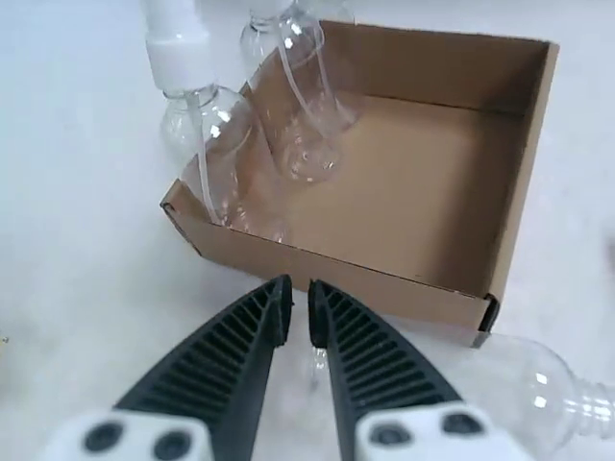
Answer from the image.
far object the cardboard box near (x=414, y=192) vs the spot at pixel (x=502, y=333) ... the cardboard box near (x=414, y=192)
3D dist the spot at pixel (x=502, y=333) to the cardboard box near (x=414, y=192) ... 104 mm
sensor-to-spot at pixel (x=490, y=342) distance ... 201 mm
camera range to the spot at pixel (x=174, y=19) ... 150 mm
